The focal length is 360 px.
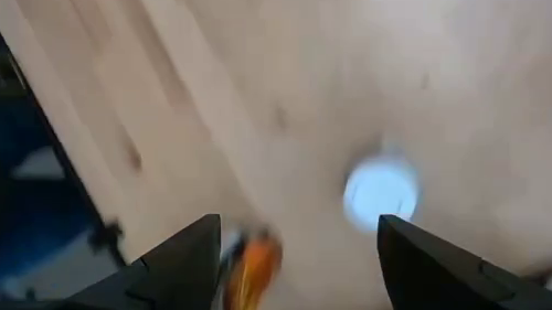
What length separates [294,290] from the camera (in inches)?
14.56

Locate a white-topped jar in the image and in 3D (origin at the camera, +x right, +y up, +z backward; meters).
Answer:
[380, 191], at (0.065, -0.023, -0.226)

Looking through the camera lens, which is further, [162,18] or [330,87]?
[162,18]

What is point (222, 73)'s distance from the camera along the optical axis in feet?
1.155

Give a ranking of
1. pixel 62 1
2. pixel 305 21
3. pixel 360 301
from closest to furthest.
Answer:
pixel 305 21
pixel 360 301
pixel 62 1

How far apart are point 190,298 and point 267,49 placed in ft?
0.958

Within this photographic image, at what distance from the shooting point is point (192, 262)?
74 millimetres

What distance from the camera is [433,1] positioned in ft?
0.961

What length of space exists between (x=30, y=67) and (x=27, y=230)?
340 millimetres

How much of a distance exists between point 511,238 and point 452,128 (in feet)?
0.352

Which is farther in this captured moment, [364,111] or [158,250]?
[364,111]

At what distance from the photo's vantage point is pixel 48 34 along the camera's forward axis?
1.316 ft

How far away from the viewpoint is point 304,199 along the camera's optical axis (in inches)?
13.81

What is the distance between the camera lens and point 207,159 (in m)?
0.373

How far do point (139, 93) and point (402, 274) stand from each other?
1.170 ft

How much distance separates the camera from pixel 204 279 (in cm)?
8.4

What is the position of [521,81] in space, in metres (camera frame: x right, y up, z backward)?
(0.192, 0.058, -0.285)

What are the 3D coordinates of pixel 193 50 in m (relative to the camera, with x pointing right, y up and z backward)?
(-0.083, 0.104, -0.356)
